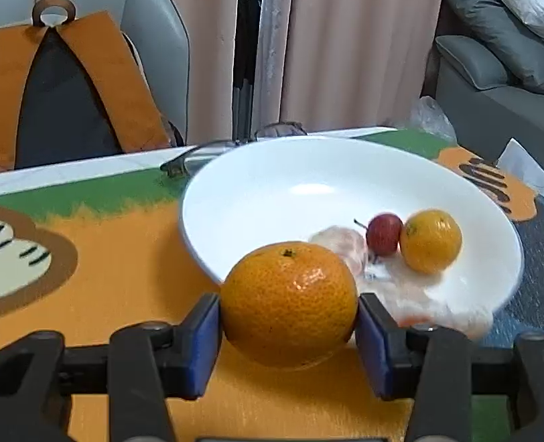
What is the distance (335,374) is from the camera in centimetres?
23.9

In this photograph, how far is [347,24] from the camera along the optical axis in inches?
65.32

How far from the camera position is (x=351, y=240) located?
11.13 inches

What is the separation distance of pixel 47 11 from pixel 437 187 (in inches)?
21.53

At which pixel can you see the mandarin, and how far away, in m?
(290, 305), 0.136 m

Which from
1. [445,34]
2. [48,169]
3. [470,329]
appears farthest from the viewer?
[445,34]

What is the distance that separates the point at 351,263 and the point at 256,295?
0.13m

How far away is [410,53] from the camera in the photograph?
6.229 feet

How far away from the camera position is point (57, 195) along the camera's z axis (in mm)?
348

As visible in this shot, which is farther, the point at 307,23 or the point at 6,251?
the point at 307,23

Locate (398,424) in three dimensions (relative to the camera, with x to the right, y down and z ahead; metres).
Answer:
(0.058, 0.096, 0.215)

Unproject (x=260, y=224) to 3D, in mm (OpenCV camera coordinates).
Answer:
(-7, 2, 319)

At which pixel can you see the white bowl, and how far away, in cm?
(297, 175), 35.4 cm

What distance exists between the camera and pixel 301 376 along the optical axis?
0.780 feet

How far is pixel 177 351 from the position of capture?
0.11 metres

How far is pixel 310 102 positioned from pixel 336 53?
0.678 feet

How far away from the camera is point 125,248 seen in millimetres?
306

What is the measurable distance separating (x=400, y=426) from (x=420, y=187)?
188 millimetres

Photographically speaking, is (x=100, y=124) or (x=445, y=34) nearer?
(x=100, y=124)
